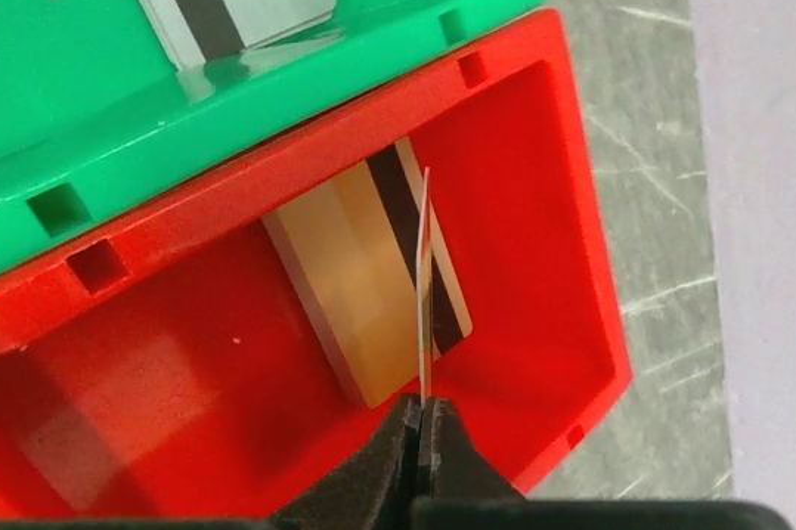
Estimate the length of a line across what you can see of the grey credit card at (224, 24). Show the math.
Real size: about 4.7 cm
Opposite edges: (152, 24), (315, 24)
Size in the image = 315 - 152 = 163 px
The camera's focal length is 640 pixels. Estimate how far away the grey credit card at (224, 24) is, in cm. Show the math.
Depth = focal length * real size / size in the image = 640 * 4.7 / 163 = 18.5 cm
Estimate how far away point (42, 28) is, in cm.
15.4
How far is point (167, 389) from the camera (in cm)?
18.8
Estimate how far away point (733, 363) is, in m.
0.432
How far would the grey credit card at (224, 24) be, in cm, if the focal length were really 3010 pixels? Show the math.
Depth = focal length * real size / size in the image = 3010 * 4.7 / 163 = 86.8 cm
